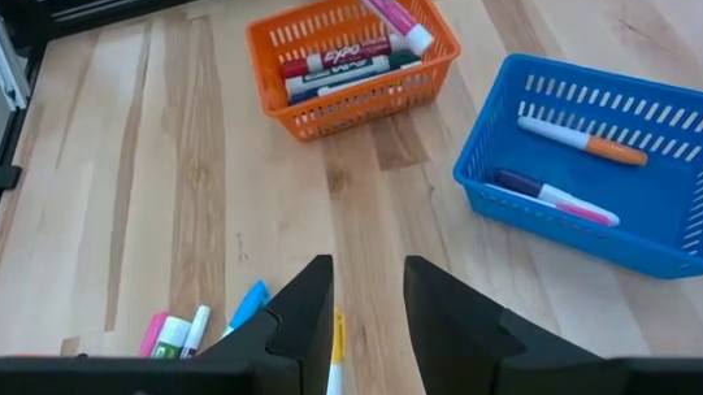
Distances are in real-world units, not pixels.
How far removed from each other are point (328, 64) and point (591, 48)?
8.80 inches

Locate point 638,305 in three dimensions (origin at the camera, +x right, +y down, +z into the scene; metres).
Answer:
(0.176, 0.067, 0.266)

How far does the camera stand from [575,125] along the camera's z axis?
1.041 ft

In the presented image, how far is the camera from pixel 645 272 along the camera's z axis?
0.27m

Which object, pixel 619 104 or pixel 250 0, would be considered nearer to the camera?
pixel 619 104

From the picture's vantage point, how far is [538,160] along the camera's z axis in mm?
320

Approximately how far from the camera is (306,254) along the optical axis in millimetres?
314

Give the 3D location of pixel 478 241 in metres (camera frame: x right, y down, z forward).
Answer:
(0.089, 0.031, 0.300)

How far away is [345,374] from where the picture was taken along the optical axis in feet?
0.89

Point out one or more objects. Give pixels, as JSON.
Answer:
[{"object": "yellow marker", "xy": [338, 352]}]

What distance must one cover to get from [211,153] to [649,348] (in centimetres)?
34.8

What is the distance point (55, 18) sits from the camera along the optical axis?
486 millimetres

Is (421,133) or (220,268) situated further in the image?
(421,133)

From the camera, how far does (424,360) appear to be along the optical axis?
9.0cm

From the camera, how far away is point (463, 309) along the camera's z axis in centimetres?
7.6

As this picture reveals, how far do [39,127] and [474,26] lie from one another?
0.45 metres

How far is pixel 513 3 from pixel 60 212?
464 mm

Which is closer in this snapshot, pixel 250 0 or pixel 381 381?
pixel 381 381
